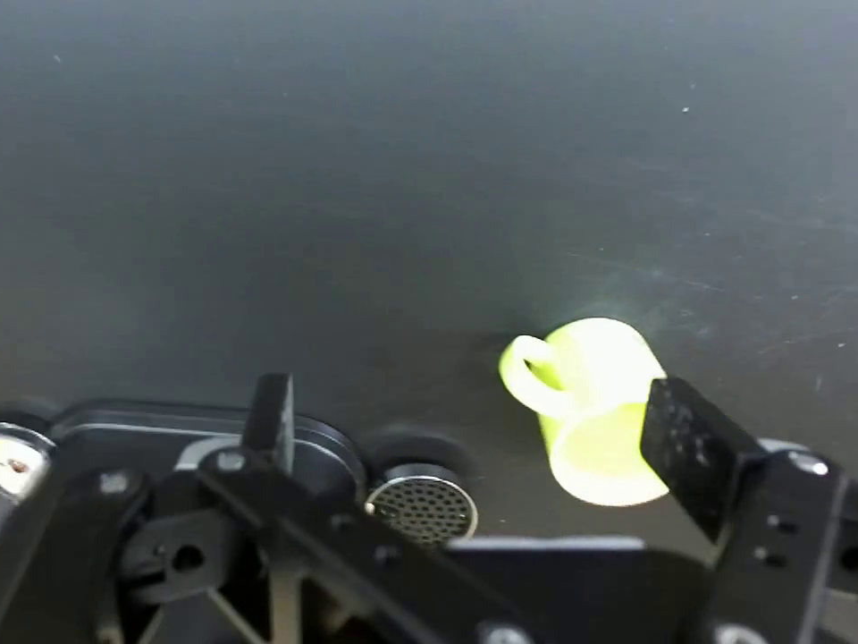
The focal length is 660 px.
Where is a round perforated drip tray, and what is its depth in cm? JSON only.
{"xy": [419, 499], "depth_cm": 51.9}
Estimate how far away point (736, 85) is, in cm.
37.9
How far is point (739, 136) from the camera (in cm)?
39.3
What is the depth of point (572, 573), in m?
0.090
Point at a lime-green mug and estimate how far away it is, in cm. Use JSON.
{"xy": [578, 374], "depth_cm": 41.9}
